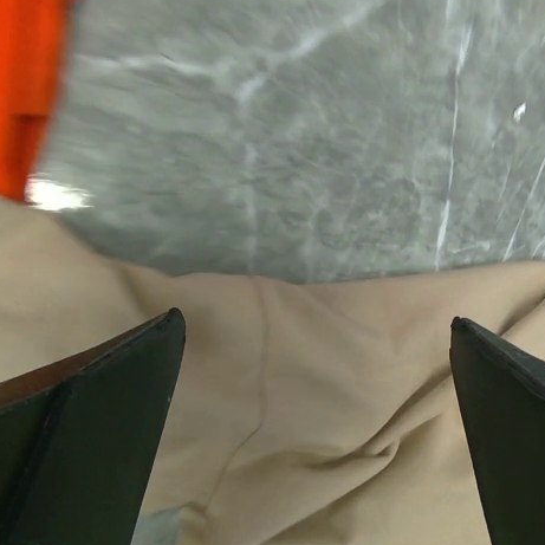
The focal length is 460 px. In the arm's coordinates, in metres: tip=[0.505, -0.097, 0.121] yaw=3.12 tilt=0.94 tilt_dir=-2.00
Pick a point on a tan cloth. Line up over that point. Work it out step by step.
Tan cloth: at (316, 435)
Going straight down, the gripper lands at: (231, 296)
Offset right in the picture ≈ 0.050 m
Offset up in the picture ≈ -0.083 m
Picture right, in the arm's axes = (cos(yaw), sin(yaw)) = (cos(3.12), sin(3.12)) = (-1.000, 0.022)
Picture up, in the arm's axes = (-sin(yaw), cos(yaw)) = (-0.022, -1.000)
Move = offset right × picture right + offset up × picture up = 0.050 × (-1.000, 0.022) + (-0.083) × (-0.022, -1.000) = (-0.048, 0.084) m
New position = tip + move = (0.505, -0.097) + (-0.048, 0.084) = (0.457, -0.013) m
Length of the move = √((-0.048)² + 0.084²) = 0.097 m
Lined up to begin with (within 0.02 m)? 0.097 ≥ 0.02, so no
